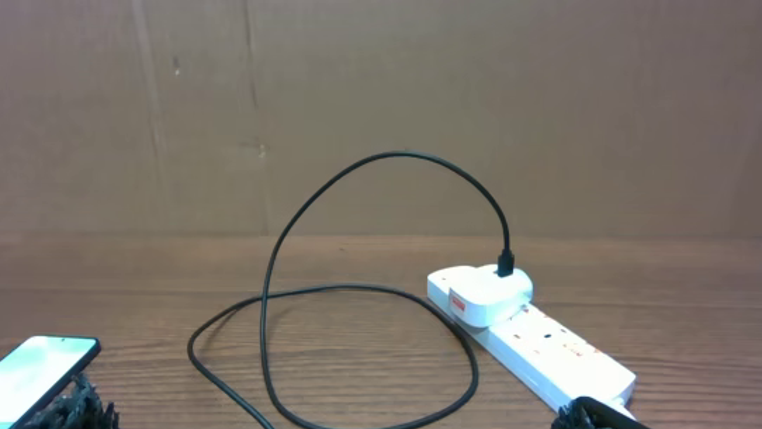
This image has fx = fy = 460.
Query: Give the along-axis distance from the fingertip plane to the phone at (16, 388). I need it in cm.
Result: 21.2 centimeters
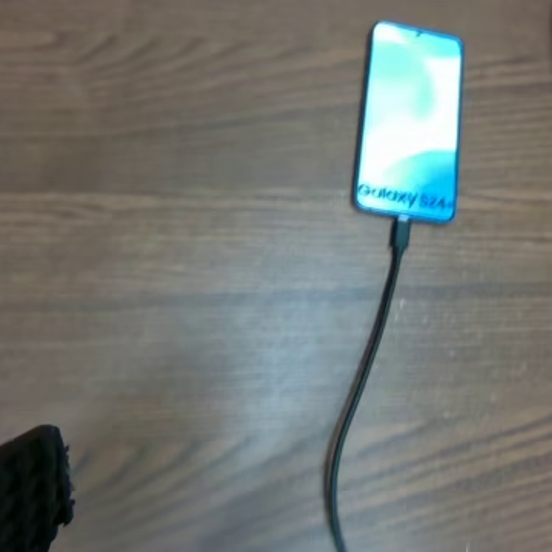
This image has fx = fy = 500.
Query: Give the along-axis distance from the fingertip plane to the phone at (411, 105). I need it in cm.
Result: 32.4 centimeters
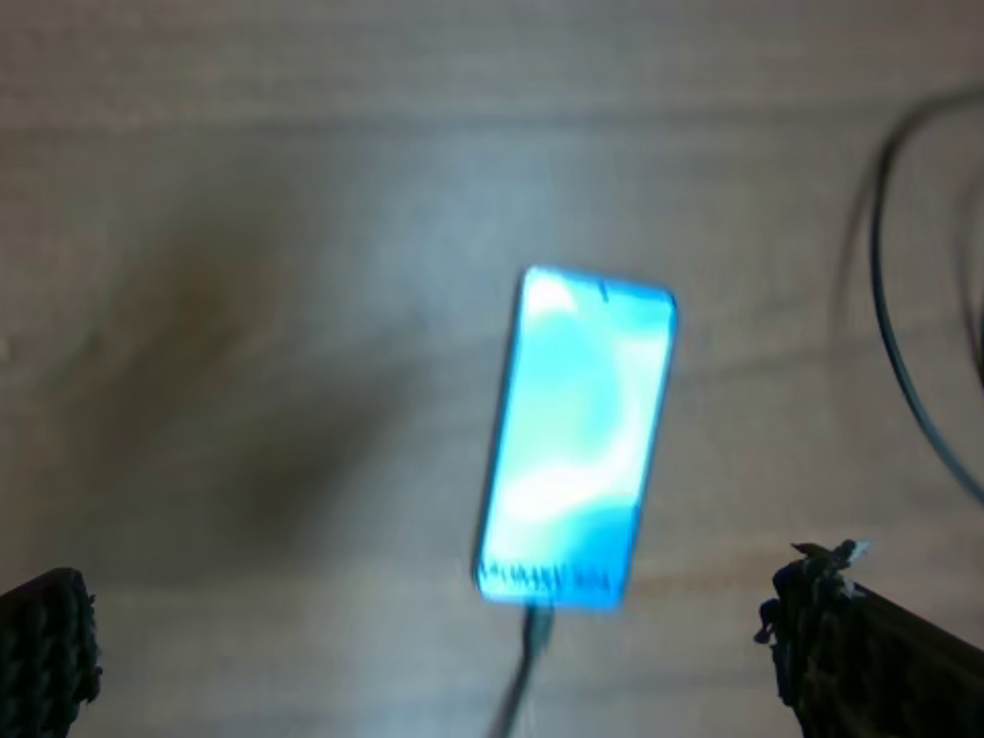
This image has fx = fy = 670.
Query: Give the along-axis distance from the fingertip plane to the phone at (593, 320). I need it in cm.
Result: 21.6 centimeters
